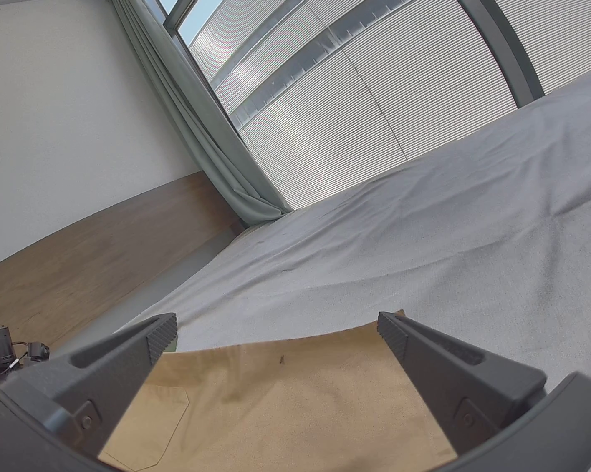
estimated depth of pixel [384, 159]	92 centimeters.
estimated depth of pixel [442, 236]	29 centimeters.
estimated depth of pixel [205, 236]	113 centimeters.
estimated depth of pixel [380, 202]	56 centimeters.
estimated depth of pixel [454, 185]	39 centimeters.
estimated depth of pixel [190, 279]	87 centimeters.
